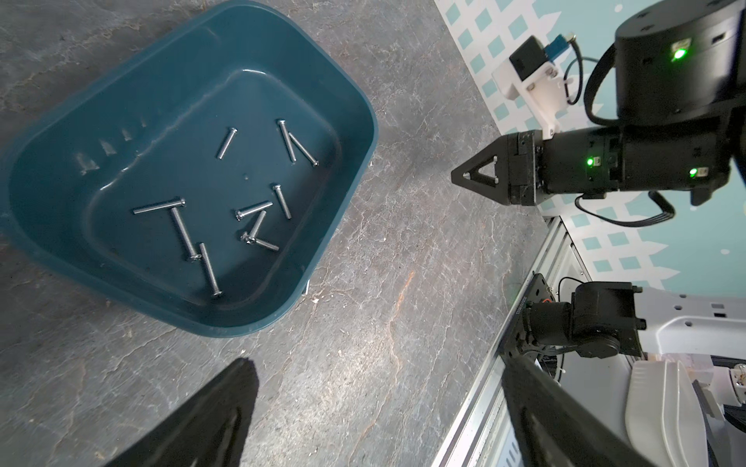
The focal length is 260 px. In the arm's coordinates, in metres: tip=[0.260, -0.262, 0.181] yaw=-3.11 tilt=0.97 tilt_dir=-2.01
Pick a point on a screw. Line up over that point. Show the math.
Screw: at (276, 187)
Going straight down, the gripper lands at: (271, 349)
Offset right in the image ≈ -0.016 m
Offset up in the image ≈ 0.138 m
Image right, in the arm's axes = (cos(yaw), sin(yaw)) = (cos(-3.11), sin(-3.11)) = (-1.000, -0.032)
Image up, in the arm's axes = (-sin(yaw), cos(yaw)) = (0.032, -1.000)
Move = offset right · image right + offset up · image up = -0.016 · (-1.000, -0.032) + 0.138 · (0.032, -1.000) = (0.020, -0.137) m
New position = tip + move = (0.260, -0.262) + (0.020, -0.137) = (0.280, -0.399) m
Length of the move = √(0.020² + (-0.137)²) = 0.138 m
Lined up before moving (within 0.02 m)? 0.138 ≥ 0.02, so no
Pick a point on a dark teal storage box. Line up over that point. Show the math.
Dark teal storage box: at (122, 150)
Going straight down, the gripper lands at: (271, 349)
Offset right in the image ≈ -0.126 m
Offset up in the image ≈ 0.131 m
Image right, in the arm's axes = (cos(yaw), sin(yaw)) = (cos(-3.11), sin(-3.11)) = (-1.000, -0.032)
Image up, in the arm's axes = (-sin(yaw), cos(yaw)) = (0.032, -1.000)
Move = offset right · image right + offset up · image up = -0.126 · (-1.000, -0.032) + 0.131 · (0.032, -1.000) = (0.130, -0.127) m
New position = tip + move = (0.260, -0.262) + (0.130, -0.127) = (0.390, -0.389) m
Length of the move = √(0.130² + (-0.127)²) = 0.182 m
Lined up before moving (within 0.02 m)? 0.182 ≥ 0.02, so no
